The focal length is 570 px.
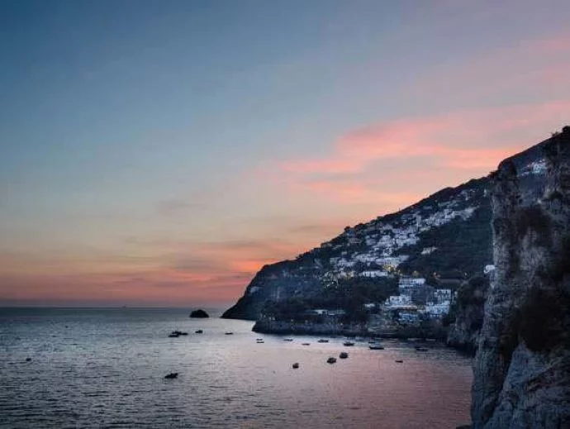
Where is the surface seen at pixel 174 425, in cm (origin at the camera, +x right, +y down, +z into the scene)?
(-984, 1879, 5072)

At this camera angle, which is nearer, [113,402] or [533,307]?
[533,307]

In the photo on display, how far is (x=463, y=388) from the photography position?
227 feet

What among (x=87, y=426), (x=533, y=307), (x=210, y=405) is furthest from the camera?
(x=210, y=405)

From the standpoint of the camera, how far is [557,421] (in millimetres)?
28984

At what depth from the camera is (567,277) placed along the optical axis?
1346 inches

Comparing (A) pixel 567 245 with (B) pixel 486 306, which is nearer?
(A) pixel 567 245

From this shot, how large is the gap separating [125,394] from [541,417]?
51.0 metres

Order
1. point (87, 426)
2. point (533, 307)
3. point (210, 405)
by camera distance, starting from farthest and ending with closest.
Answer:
point (210, 405) > point (87, 426) > point (533, 307)

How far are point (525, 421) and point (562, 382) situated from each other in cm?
317

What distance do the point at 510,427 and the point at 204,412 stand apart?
1274 inches

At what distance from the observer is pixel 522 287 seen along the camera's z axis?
39062 mm

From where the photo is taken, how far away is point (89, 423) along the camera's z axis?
51906 mm

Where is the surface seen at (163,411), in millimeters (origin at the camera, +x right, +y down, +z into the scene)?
(-12253, 19771, 57188)

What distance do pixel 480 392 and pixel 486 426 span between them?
316 centimetres

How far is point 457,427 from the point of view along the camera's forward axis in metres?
44.4

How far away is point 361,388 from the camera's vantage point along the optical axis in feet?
233

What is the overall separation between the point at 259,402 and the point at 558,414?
37.7m

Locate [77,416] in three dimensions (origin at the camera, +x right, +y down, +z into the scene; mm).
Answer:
(-20185, 19583, 55250)

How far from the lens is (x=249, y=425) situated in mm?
50219

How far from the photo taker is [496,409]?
35156 mm

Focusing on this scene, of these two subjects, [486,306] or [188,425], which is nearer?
[486,306]

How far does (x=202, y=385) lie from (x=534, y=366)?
5196 centimetres
